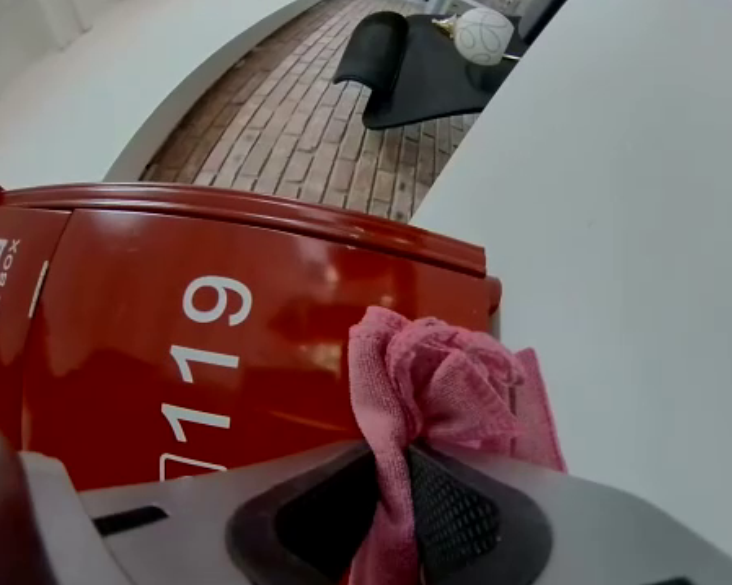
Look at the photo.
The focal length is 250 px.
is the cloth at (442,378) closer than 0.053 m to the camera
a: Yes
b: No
b
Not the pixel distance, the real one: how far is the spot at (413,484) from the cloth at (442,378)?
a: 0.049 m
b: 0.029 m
a
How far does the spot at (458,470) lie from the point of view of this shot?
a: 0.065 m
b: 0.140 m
a
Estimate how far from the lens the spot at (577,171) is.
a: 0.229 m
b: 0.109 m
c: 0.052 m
b
